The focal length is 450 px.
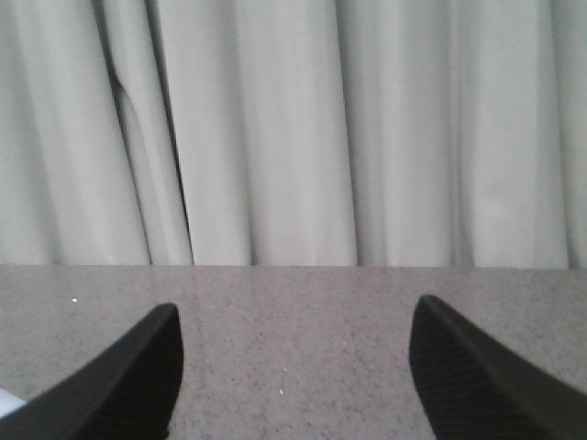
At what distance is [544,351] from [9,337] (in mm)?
604

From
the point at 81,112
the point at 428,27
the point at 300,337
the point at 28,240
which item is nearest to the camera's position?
the point at 300,337

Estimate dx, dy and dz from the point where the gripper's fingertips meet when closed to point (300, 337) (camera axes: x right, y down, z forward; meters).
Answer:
(0.003, 0.112, 0.390)

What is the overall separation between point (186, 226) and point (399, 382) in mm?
423

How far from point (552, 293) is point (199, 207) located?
19.54 inches

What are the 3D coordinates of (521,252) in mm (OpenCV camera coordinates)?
(313, 59, 630)

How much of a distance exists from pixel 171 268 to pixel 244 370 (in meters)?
0.31

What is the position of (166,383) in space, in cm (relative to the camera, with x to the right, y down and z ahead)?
(-2.9, 3.8, 10.0)

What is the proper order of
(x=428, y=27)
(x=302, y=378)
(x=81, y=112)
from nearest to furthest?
(x=302, y=378), (x=428, y=27), (x=81, y=112)

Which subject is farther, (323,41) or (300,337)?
(323,41)

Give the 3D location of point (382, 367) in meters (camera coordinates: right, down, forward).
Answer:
(0.086, 0.156, 0.449)

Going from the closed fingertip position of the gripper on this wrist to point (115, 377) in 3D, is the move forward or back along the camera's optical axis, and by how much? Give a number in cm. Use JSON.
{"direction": "back", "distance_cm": 3.7}

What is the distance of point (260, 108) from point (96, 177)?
11.05 inches

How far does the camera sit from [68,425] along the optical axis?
66mm

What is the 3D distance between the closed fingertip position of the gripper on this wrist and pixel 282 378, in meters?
0.35

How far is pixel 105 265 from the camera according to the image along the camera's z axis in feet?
2.45

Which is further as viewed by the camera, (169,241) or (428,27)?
(169,241)

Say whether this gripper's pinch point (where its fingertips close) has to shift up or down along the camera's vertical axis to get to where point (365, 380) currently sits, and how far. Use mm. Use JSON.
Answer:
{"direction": "down", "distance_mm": 131}

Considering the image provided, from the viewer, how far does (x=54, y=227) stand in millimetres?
777

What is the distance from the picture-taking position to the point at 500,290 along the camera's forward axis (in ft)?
1.90

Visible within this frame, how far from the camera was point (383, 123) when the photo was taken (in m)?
0.63

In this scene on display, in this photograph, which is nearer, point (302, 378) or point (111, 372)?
point (111, 372)

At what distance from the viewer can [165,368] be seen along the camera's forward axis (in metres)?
0.10

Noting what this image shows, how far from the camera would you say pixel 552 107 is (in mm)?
576

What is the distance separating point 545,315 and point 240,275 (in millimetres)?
401

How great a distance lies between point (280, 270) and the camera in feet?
2.24

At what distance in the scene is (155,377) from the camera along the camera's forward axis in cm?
9.4
